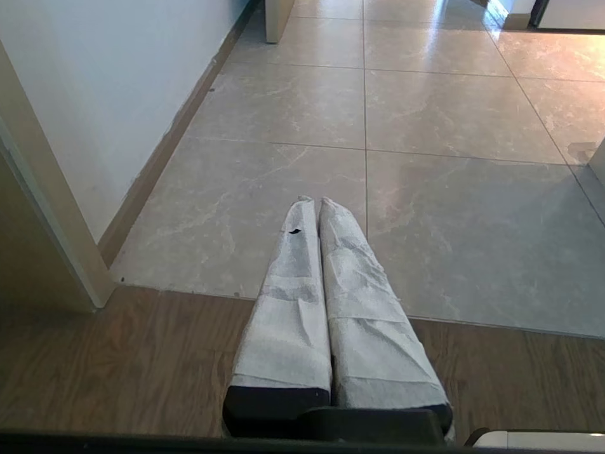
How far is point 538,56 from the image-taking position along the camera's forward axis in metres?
1.890

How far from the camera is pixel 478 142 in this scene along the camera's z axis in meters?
1.373

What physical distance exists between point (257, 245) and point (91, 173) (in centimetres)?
40.3

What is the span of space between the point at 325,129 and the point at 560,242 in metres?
0.755

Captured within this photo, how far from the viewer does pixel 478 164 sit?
4.215ft

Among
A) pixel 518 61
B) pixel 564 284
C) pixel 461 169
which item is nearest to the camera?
pixel 564 284

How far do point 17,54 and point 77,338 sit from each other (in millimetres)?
525

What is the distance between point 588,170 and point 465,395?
0.892m

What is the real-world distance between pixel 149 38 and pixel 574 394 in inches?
48.79

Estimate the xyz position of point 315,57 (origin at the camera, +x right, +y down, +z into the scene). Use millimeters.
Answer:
(51, -744, 1836)

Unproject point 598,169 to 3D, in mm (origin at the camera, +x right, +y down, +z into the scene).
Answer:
(855, -167, 1253)

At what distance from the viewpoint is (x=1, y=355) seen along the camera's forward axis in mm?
763

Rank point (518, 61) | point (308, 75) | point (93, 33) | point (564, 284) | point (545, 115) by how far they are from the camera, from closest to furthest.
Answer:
point (93, 33) < point (564, 284) < point (545, 115) < point (308, 75) < point (518, 61)

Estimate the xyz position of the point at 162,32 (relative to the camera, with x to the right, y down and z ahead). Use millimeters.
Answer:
(-394, -543, 1140)

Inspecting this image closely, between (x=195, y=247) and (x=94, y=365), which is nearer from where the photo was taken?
(x=94, y=365)

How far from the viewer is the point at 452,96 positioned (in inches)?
63.17

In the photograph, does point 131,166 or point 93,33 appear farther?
point 131,166

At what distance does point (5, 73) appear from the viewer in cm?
54.1

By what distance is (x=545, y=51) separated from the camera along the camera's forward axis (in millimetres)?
1939

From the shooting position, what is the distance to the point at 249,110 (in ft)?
4.840

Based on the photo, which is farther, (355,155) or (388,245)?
(355,155)

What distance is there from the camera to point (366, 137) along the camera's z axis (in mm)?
1372

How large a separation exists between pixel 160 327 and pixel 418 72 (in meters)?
1.465
